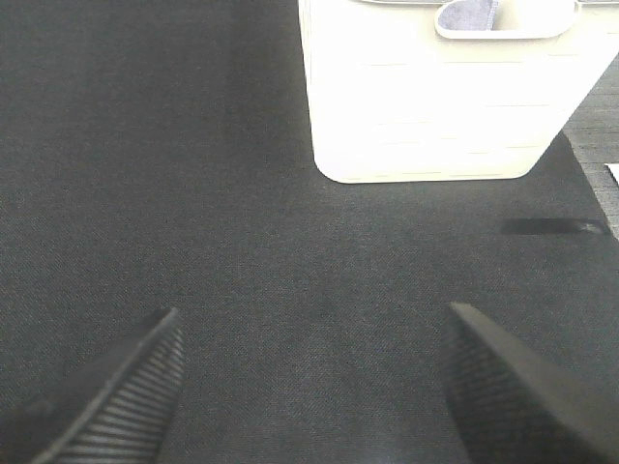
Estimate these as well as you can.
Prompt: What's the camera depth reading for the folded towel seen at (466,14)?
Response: Approx. 48.8 centimetres.

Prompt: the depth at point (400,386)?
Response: Approx. 34.5 centimetres.

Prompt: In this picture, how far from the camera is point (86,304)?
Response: Approx. 37.1 centimetres.

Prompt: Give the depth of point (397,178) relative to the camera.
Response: Approx. 44.3 centimetres.

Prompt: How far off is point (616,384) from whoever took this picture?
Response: Approx. 35.2 centimetres.

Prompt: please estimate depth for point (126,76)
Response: Approx. 52.3 centimetres.

